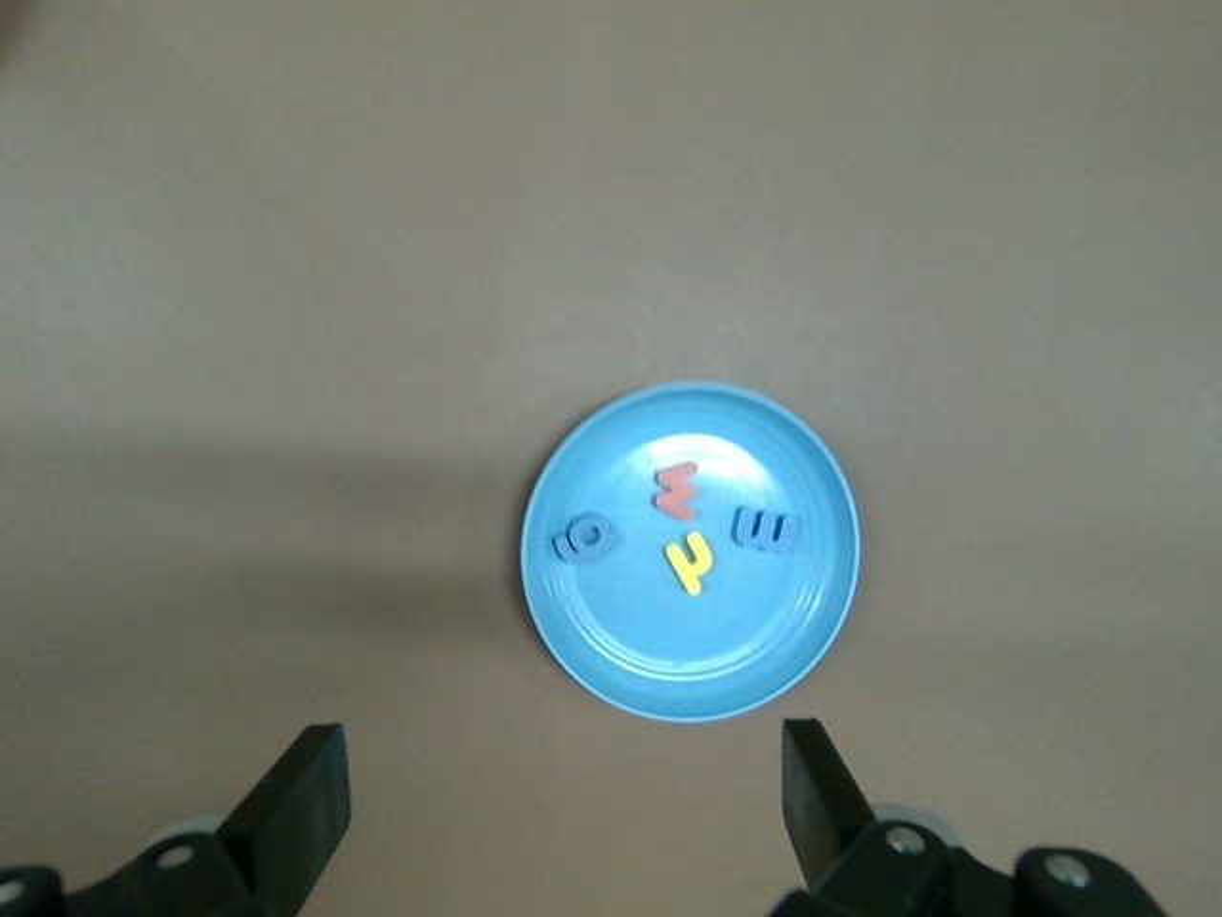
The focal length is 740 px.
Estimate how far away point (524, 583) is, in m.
0.418
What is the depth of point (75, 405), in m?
0.417
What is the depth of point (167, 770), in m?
0.435
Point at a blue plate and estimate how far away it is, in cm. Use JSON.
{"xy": [694, 543], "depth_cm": 44.3}
